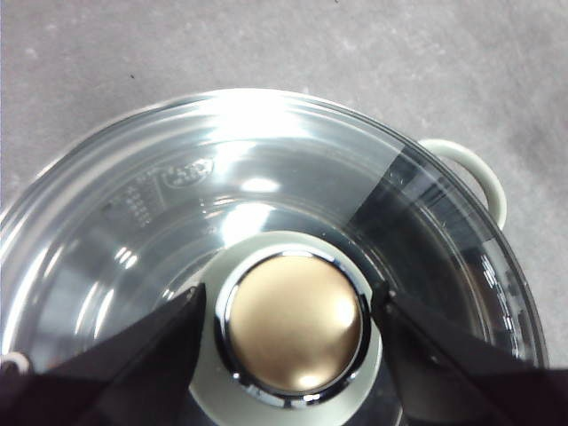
Operator: If a conveyor moved the lid at [196, 175] sideways until it reached the gripper, would it carry the lid at [196, 175] left or right in the camera image?
Robot: Right
Operator: Of the statements the round knob at [295, 314] is nearer or the lid at [196, 175] is nearer, regarding closeness to the lens, which one is an error?
Robot: The lid is nearer
Operator: Would cropping away the right half of this picture keep the pot handle at [448, 150] in view?
Robot: No
Operator: Fill the blank with right or left so the sentence is incorrect for the camera view: 'The gripper is not to the ___ of the lid at [196, 175].'
Robot: Right
Operator: Suppose the round knob at [295, 314] got nudged directly toward the pot handle at [448, 150]. Would it move to the left or right in the image?
Robot: Right
